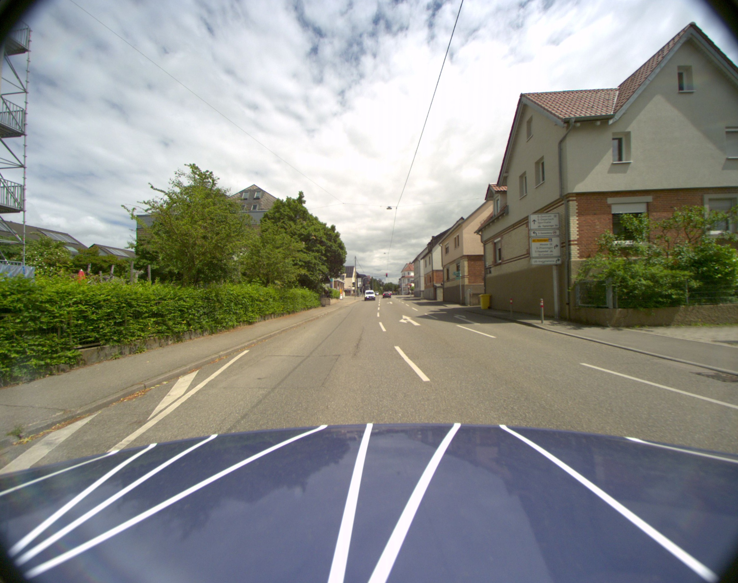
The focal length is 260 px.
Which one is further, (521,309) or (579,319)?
(521,309)

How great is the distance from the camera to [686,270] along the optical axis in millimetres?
8755

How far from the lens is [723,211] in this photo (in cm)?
919

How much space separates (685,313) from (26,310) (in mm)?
17357

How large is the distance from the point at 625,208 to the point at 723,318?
196 inches

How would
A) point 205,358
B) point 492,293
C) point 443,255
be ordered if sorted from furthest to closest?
point 443,255
point 492,293
point 205,358

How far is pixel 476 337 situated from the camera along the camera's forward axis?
27.9ft

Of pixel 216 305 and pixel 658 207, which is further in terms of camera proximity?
pixel 658 207

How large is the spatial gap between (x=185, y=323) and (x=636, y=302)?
49.7 feet

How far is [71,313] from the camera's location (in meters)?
5.09

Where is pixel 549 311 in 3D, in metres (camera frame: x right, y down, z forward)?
(8.32, 0.78, 12.05)

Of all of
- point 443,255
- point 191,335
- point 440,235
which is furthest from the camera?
point 440,235

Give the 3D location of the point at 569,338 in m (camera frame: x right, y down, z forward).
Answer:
(6.19, 1.38, 8.04)

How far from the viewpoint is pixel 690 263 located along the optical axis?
8992 mm

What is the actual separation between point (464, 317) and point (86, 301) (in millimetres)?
14302

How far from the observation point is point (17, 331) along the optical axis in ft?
14.3

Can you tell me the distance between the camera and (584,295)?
34.8 ft

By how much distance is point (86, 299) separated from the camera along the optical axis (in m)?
5.38

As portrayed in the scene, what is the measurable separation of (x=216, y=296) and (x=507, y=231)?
16232 mm

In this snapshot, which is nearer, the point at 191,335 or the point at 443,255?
the point at 191,335

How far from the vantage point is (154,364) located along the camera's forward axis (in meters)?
5.95

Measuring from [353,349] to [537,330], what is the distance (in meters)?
7.01

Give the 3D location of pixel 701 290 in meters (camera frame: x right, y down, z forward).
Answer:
(11.79, -0.15, 9.23)
